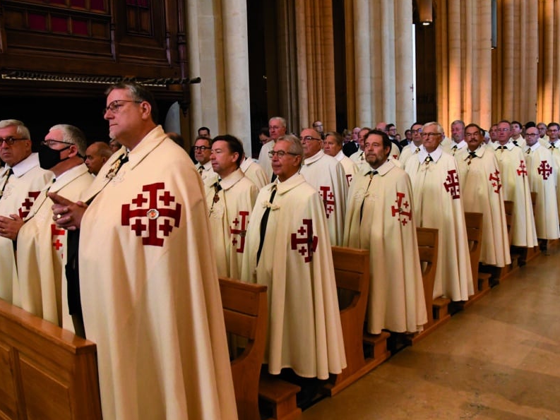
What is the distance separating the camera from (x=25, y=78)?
6575mm

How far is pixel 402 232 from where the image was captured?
4994 millimetres

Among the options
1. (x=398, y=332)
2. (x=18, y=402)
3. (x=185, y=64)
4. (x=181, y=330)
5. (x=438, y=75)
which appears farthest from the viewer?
(x=438, y=75)

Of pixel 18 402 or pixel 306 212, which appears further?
pixel 306 212

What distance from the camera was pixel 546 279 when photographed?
7.34 meters

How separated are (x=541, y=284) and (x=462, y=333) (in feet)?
7.63

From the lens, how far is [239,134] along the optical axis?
8.76 metres

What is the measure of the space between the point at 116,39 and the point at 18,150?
388 cm

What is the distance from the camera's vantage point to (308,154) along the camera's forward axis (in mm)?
6513

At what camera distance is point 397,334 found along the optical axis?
5115mm

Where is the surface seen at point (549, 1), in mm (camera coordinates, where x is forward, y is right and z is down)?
(23222, 11465, -8877)

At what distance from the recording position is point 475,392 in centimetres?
420

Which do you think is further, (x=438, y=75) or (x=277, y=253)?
(x=438, y=75)

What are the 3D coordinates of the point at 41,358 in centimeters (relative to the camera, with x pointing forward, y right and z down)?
(285, -121, 76)

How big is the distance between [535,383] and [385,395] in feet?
3.97

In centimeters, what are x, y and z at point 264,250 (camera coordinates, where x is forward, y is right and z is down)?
(421, -12, 31)

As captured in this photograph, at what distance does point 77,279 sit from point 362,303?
236 centimetres

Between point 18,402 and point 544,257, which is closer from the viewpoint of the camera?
point 18,402

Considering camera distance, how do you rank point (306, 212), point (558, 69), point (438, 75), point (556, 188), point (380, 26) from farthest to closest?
point (558, 69), point (438, 75), point (380, 26), point (556, 188), point (306, 212)

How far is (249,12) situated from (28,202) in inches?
569

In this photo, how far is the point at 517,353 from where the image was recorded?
4901 millimetres

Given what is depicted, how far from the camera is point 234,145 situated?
15.8 feet

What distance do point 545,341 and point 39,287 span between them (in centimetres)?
442
